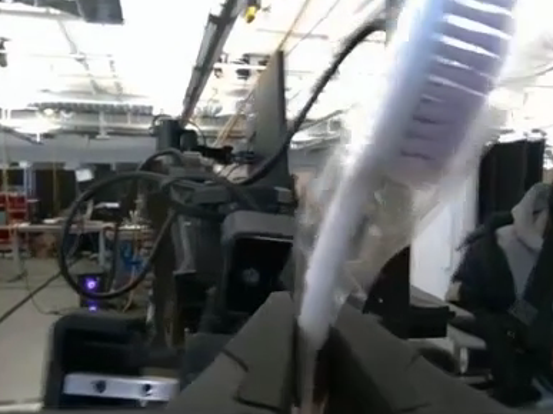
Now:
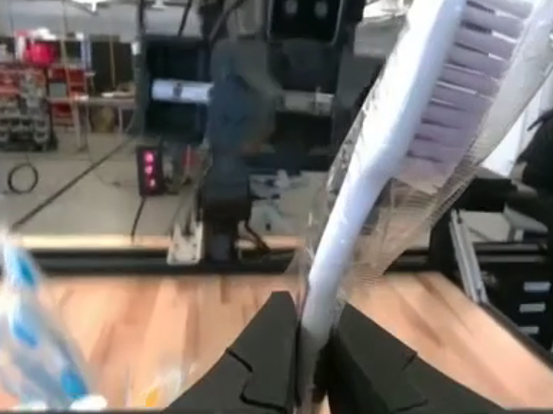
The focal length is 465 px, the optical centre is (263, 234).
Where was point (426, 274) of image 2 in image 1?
out of view
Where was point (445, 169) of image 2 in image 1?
moved
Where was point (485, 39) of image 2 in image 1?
moved
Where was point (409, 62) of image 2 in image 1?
moved
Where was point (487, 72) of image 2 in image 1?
moved
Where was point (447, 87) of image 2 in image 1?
moved
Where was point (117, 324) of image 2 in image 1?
out of view
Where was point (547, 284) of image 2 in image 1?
out of view
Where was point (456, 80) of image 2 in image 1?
moved
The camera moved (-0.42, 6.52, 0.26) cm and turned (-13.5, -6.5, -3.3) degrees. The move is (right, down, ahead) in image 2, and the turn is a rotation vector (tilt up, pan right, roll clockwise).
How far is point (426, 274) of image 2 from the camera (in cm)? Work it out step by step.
Match in image 1: out of view, so can't triangulate
Depth ≈ 78.0 cm
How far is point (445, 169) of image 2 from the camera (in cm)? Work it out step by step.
Match in image 1: it moved, so can't triangulate
Depth ≈ 7.5 cm
